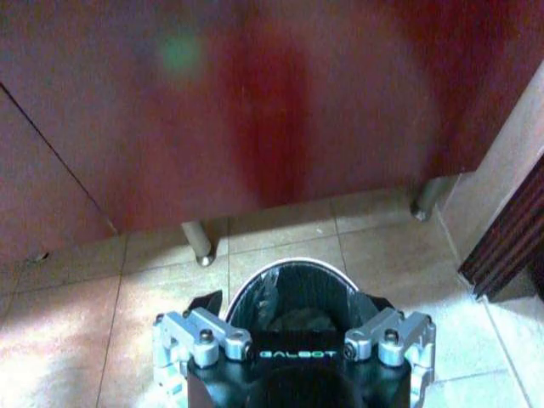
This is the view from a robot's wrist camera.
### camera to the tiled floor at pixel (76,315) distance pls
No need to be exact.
29 in

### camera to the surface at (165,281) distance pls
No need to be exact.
30 in

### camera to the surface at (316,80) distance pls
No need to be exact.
16 in

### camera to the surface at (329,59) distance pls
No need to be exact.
15 in

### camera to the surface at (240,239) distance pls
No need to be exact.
31 in

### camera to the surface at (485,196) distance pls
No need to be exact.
22 in

